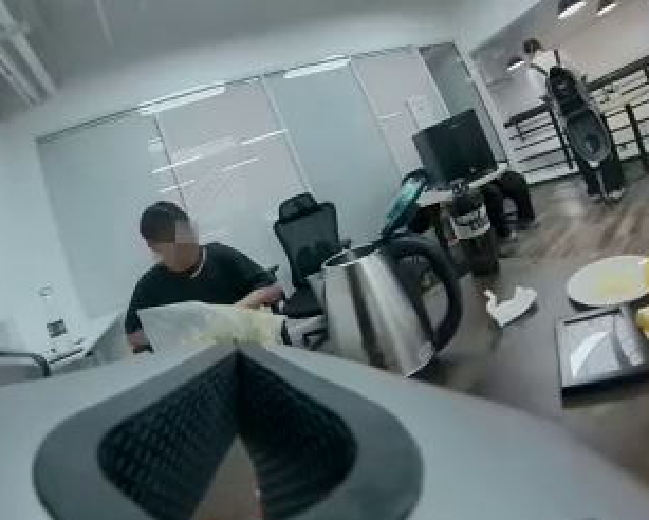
**Question:** How far is the kettle from me, looking through this camera? Tell me briefly.
**Answer:** Measured from the camera, the kettle is 0.48 metres away.

